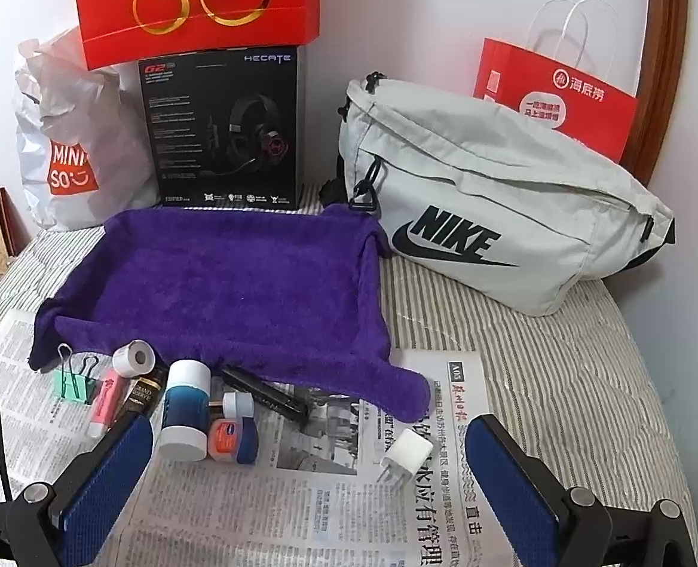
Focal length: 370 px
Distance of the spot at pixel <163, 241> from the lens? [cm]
43.0 cm

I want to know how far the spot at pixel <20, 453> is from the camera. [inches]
7.8 in

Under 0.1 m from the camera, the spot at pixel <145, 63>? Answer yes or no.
no

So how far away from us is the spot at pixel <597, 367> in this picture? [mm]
346 mm

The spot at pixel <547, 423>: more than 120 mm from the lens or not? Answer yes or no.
yes

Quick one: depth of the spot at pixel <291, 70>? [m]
0.385 m

